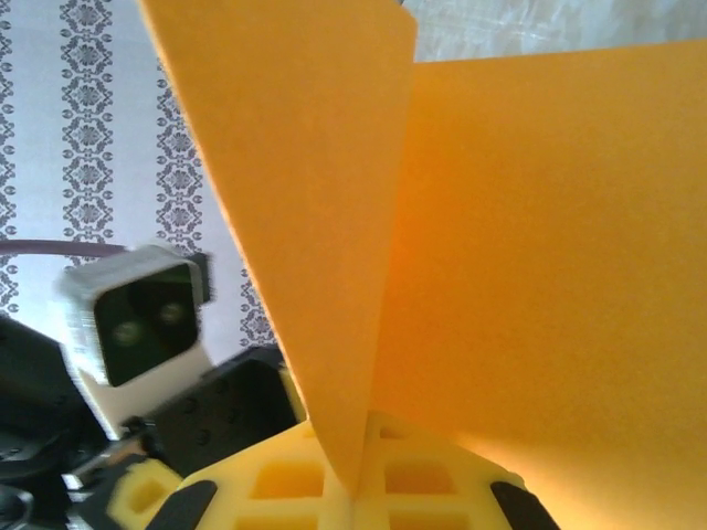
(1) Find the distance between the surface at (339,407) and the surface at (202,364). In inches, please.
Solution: 5.6 inches.
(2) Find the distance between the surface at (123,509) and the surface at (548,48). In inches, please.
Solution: 14.7 inches.
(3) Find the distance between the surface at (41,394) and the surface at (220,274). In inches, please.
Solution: 21.1 inches.
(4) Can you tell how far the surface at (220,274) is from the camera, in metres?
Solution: 0.726 metres.
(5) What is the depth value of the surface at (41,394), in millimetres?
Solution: 199 millimetres.
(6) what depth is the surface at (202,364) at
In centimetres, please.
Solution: 19.4 centimetres.
